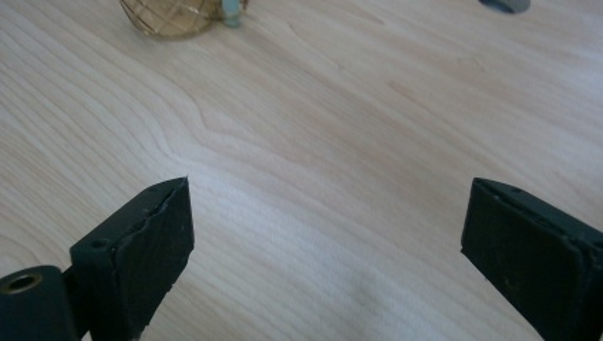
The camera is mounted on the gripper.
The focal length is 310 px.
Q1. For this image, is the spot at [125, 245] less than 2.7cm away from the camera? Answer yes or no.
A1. No

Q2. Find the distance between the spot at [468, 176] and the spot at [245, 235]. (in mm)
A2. Going straight from the spot at [468, 176] to the spot at [245, 235] covers 134mm.

